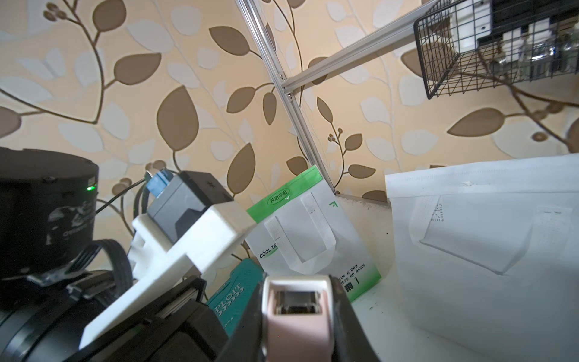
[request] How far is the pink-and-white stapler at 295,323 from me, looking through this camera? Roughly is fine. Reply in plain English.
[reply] It's about 0.06 m away.
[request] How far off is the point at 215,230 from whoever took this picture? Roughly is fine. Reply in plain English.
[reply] Estimated at 0.11 m.
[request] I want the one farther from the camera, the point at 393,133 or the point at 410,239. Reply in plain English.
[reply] That's the point at 393,133.
